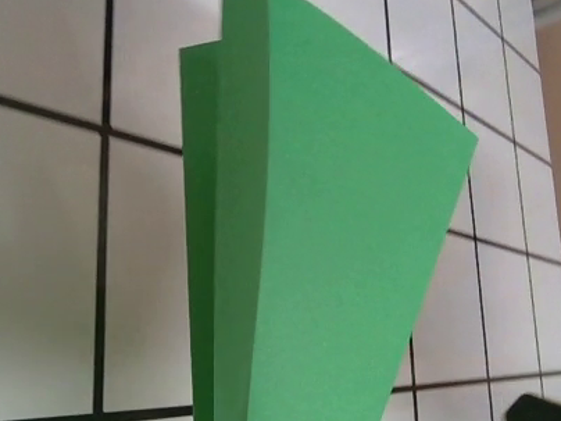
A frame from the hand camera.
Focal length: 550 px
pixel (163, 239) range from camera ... 20 centimetres
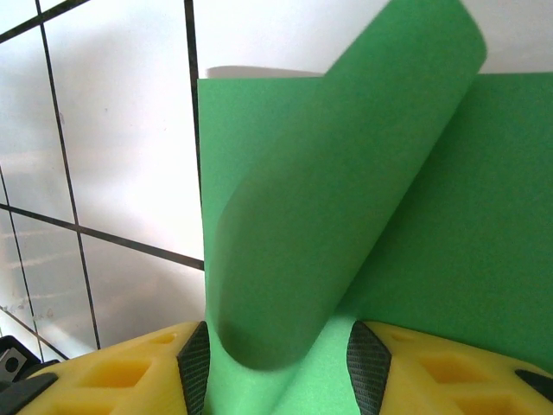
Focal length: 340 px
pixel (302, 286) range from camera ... 8 centimetres
